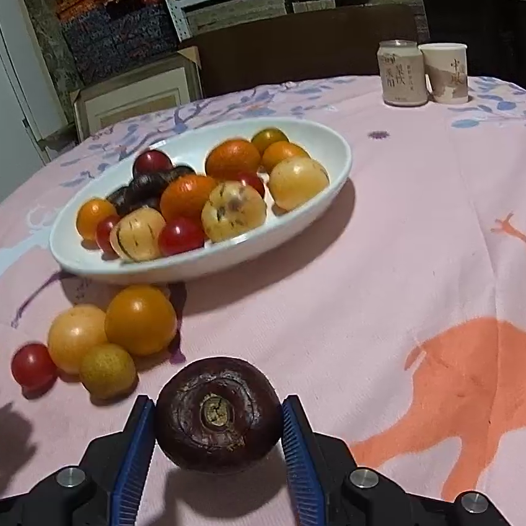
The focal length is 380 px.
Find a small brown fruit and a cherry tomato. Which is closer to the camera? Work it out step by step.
Small brown fruit: pixel (108, 371), depth ≈ 18.1 cm
Cherry tomato: pixel (33, 366), depth ≈ 20.2 cm
Depths: 18.1 < 20.2
Closer to the camera: small brown fruit
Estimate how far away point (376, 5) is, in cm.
89.8
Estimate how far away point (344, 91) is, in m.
0.503
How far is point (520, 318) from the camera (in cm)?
14.4
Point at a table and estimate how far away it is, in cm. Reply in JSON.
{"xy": [398, 197], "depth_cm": 25.6}
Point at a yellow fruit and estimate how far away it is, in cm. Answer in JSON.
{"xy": [75, 337], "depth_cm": 20.0}
